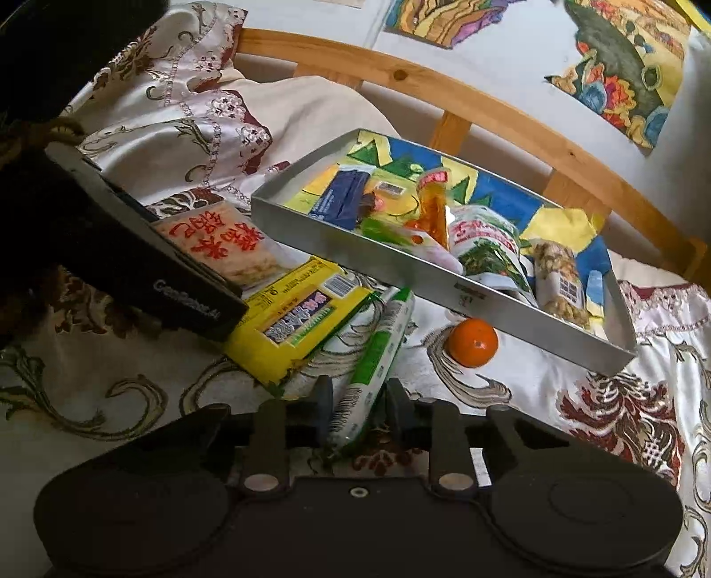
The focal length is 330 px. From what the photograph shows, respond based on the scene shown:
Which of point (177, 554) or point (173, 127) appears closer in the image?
point (177, 554)

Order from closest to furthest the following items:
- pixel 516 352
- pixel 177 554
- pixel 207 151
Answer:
1. pixel 177 554
2. pixel 516 352
3. pixel 207 151

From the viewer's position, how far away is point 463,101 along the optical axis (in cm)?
40.6

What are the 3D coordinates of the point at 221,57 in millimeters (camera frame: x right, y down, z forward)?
(-223, -405, 392)

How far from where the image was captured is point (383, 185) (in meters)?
0.353

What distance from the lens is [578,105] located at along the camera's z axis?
0.390 meters

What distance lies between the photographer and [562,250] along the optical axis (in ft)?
0.970

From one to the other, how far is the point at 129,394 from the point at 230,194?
22.0cm

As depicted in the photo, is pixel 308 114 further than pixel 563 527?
Yes

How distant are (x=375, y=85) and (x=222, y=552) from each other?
56.5cm

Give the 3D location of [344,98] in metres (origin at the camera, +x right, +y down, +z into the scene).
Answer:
(-0.022, -0.307, 0.420)

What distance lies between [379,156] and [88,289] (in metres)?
0.375

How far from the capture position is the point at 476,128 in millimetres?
432

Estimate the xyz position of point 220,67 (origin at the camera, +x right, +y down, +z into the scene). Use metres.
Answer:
(-0.226, -0.389, 0.401)

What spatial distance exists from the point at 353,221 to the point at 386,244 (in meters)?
0.047

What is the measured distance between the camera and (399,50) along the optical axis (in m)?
0.444

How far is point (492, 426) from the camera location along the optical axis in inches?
3.21

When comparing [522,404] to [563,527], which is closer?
[563,527]

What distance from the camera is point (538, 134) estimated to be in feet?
1.281

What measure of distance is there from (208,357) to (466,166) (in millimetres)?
392

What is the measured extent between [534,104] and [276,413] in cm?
58.5

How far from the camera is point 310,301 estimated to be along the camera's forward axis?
194 millimetres

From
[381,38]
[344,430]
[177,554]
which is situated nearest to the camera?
[177,554]
